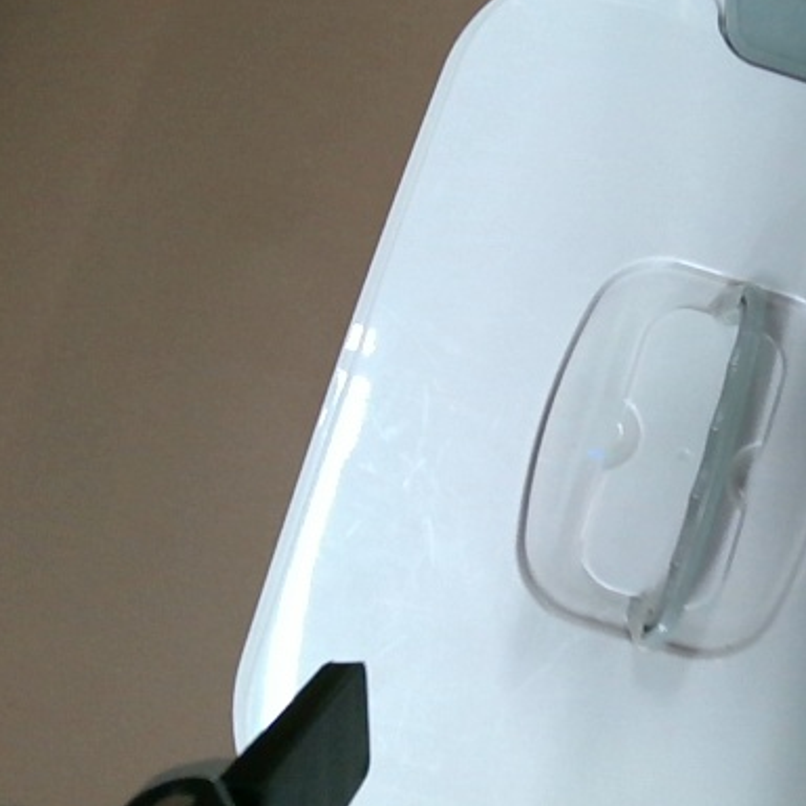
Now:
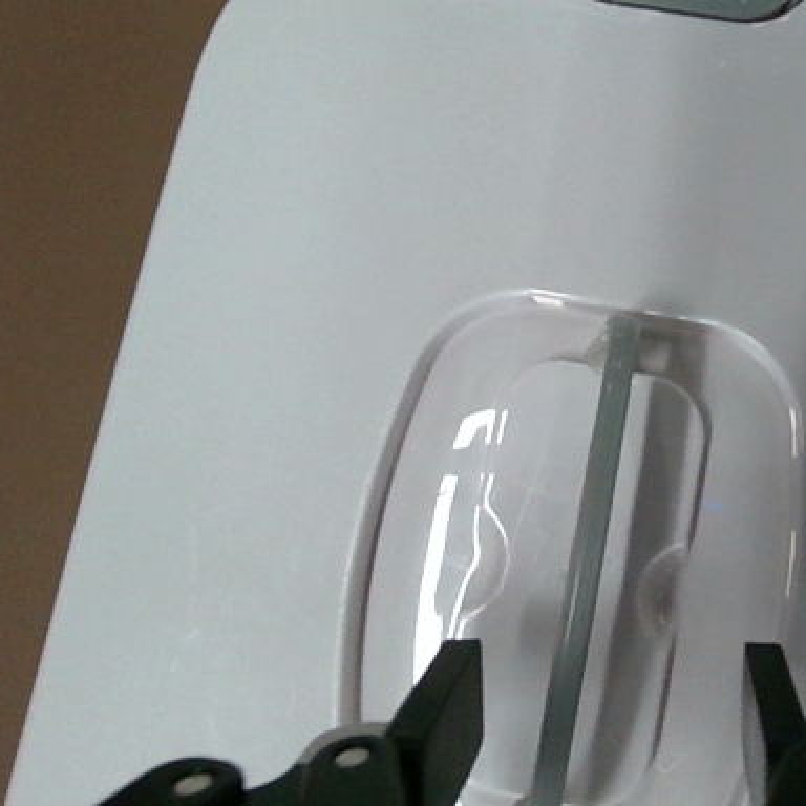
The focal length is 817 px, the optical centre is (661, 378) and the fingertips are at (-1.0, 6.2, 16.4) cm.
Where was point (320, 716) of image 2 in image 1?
[505, 527]
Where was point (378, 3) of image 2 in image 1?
[590, 38]
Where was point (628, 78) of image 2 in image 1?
[760, 121]
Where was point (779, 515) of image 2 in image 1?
out of view
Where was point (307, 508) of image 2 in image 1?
[504, 388]
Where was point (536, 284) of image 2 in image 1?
[679, 255]
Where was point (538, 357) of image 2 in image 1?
[674, 305]
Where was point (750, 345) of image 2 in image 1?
out of view
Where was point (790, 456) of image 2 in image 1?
out of view
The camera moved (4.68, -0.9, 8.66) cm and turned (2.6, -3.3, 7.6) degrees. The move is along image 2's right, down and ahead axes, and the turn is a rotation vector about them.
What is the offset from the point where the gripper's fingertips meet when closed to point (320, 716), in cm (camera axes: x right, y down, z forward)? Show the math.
Match in image 1: (505, 527)
Lens distortion: small
With the camera's turn undone = (505, 527) rotated by (-2.6, 3.3, -7.6) degrees = (575, 580)
Parallax in x = 575 - 320 = 255 px
Pixels from centre = 575 - 661 = -86 px
Depth = (focal length * move right - pixels from centre * move ahead) / parallax = (817 * 4.68 - (-86) * 8.66) / 255 = (3823.56 - (-744.76)) / 255 = 4568.32 / 255 = 17.9 cm
Right of the camera ~ -7.6 cm
Down from the camera ~ 7.5 cm
From the fingertips = (right, down, depth) - fingertips = (-7.6, 7.5, 17.9) - (-1.0, 6.2, 16.4) = (-6.6, 1.3, 1.5) cm
Would the fingertips close on that exact spot? no
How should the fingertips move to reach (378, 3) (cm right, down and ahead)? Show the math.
Match in image 1: (590, 38)
Lens distortion: small
With the camera's turn undone = (590, 38) rotated by (-2.6, 3.3, -7.6) degrees = (597, 91)
Parallax in x = 597 - 378 = 219 px
Pixels from centre = 597 - 661 = -64 px
Depth = (focal length * move right - pixels from centre * move ahead) / parallax = (817 * 4.68 - (-64) * 8.66) / 219 = (3823.56 - (-554.24)) / 219 = 4377.8 / 219 = 20.0 cm
Right of the camera = (x - centre x) * depth / focal length = (378 - 661) * 20.0 / 817 = -6.9 cm
Down from the camera = (y - centre y) * depth / focal length = (3 - 378) * 20.0 / 817 = -9.2 cm
From the fingertips = (right, down, depth) - fingertips = (-6.9, -9.2, 20.0) - (-1.0, 6.2, 16.4) = (-5.9, -15.4, 3.6) cm
Would the fingertips close on that exact spot? no
